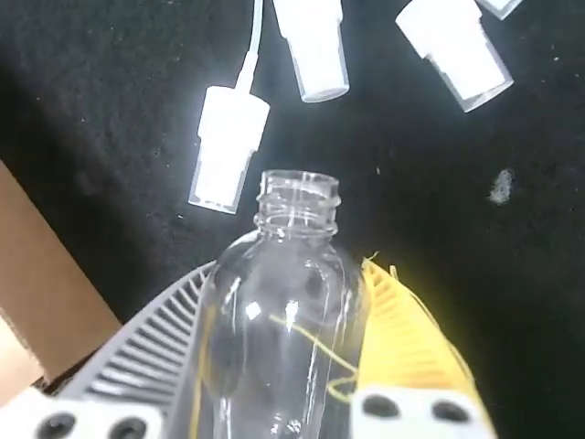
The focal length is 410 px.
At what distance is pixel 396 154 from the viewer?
16.3 cm

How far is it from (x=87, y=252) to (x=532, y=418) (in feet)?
0.621

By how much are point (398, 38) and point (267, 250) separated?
4.26 inches

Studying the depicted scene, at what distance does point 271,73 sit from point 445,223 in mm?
91

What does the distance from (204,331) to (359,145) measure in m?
0.098

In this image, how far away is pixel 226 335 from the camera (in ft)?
0.326

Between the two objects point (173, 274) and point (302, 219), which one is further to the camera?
point (173, 274)

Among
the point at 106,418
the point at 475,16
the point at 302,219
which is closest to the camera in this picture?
the point at 106,418

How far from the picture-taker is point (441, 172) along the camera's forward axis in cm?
16.0

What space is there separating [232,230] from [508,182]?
10.8cm

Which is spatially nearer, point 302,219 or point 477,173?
point 302,219

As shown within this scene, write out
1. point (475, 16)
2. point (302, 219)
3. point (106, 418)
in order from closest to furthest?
point (106, 418), point (302, 219), point (475, 16)

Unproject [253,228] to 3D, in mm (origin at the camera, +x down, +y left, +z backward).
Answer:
(6, 11, -169)

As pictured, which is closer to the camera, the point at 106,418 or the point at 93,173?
the point at 106,418

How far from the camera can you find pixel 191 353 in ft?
0.306

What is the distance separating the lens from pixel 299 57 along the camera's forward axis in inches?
6.07

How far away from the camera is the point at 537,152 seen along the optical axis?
156 mm

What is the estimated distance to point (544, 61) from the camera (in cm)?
15.6

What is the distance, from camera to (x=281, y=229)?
0.106m

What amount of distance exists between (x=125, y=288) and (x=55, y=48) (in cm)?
10.9

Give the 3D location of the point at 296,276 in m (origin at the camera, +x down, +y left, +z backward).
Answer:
(0.015, -0.004, -0.101)

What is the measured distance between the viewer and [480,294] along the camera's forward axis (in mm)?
159

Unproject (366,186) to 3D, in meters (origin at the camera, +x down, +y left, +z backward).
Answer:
(-0.011, -0.034, -0.164)
